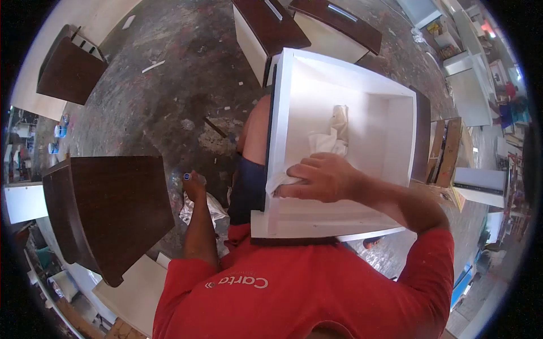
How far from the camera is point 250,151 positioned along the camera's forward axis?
43.6cm

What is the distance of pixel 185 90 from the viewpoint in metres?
0.840

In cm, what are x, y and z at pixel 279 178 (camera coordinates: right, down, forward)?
(1.6, 2.3, 29.4)

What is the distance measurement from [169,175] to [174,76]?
1.948 ft

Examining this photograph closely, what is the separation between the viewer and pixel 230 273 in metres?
0.227

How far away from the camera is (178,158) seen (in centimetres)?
86.2

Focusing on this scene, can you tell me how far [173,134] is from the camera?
0.859m

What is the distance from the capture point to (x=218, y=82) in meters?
0.850

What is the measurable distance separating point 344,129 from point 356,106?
7.9cm

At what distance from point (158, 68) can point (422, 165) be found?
165.4 cm

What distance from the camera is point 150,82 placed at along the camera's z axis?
82.3 centimetres

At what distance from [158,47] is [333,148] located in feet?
4.244

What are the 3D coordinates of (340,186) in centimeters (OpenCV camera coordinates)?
(11.8, 3.5, 27.3)

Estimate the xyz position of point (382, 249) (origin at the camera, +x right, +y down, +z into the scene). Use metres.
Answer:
(0.836, 0.626, 0.983)

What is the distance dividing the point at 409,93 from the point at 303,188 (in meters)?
0.373

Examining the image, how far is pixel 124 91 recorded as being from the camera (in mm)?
807

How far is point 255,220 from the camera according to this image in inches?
14.44
